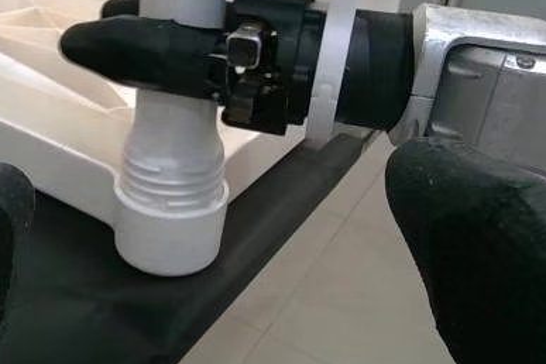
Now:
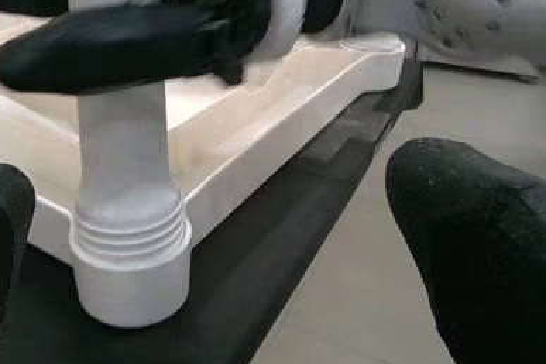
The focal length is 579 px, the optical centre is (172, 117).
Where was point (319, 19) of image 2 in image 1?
moved
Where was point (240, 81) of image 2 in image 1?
moved
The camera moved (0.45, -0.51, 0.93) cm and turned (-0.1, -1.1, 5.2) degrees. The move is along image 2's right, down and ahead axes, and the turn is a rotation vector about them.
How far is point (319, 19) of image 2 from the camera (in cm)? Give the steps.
In image 1: it moved, so can't triangulate
Depth ~ 23.7 cm
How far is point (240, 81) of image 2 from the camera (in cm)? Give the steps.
In image 1: it moved, so can't triangulate
Depth ~ 22.7 cm
